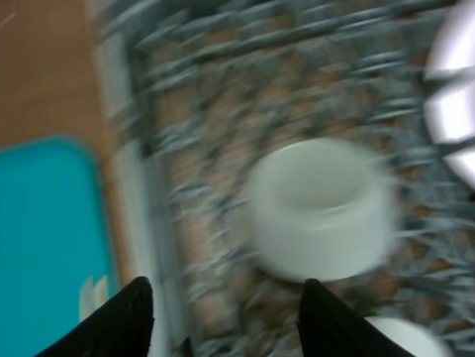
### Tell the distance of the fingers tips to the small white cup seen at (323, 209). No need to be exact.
126 millimeters

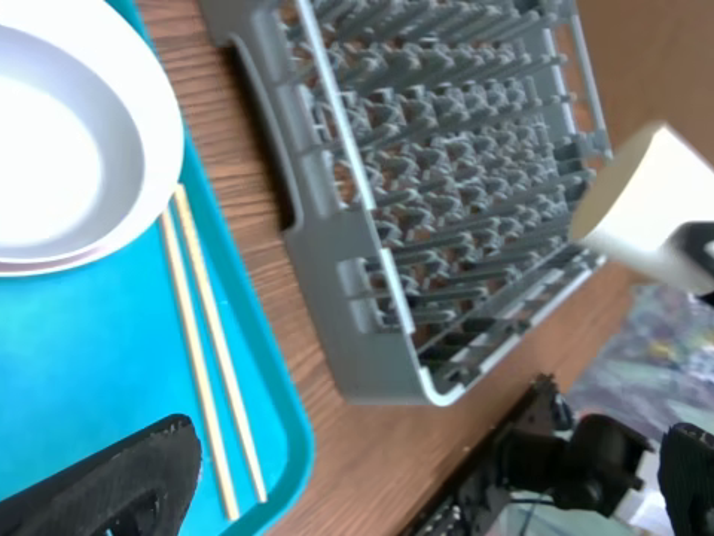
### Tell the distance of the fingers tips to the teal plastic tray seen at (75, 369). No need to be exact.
288 millimeters

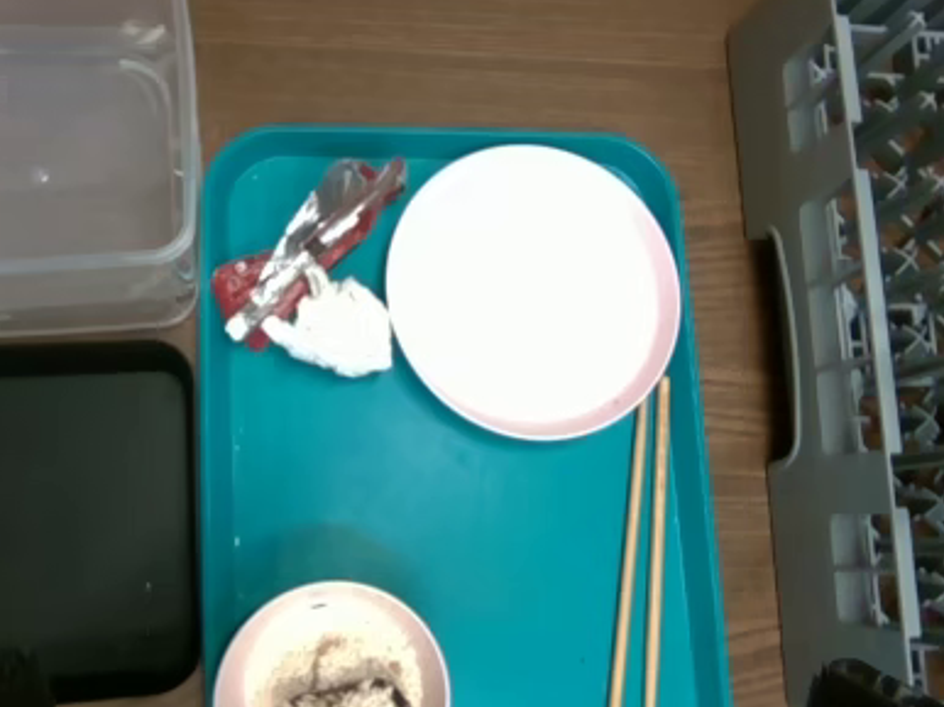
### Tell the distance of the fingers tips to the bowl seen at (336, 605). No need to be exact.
347 millimeters

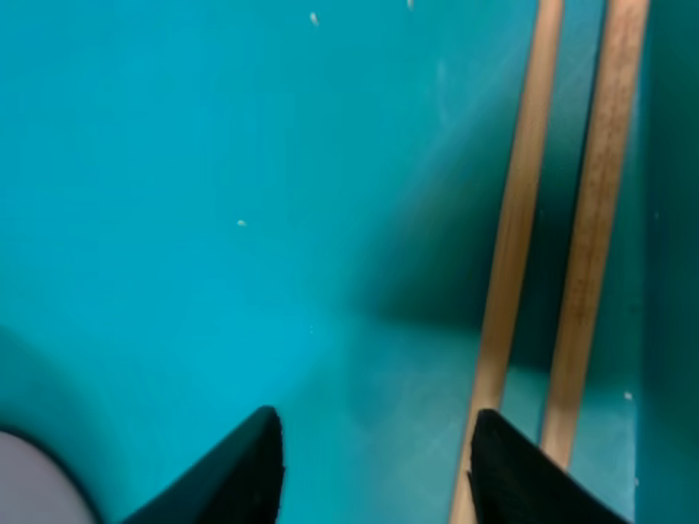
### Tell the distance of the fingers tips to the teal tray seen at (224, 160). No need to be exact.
82 millimeters

